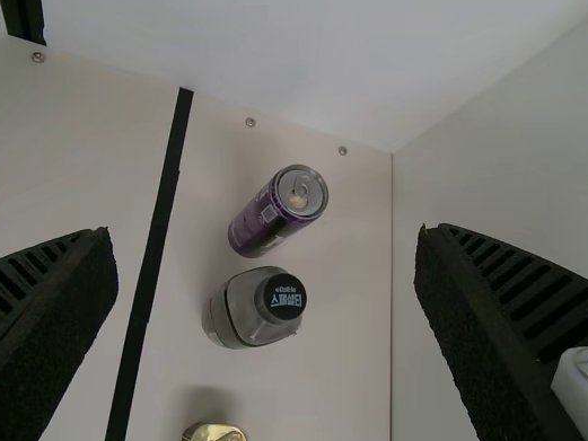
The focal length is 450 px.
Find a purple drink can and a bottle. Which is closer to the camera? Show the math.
Purple drink can: pixel (292, 200), depth ~ 40.3 cm
Bottle: pixel (255, 309), depth ~ 35.9 cm
Comparison: 35.9 < 40.3
Closer to the camera: bottle
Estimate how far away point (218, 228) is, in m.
0.523
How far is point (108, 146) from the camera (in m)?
0.502
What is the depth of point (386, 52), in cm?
48.4
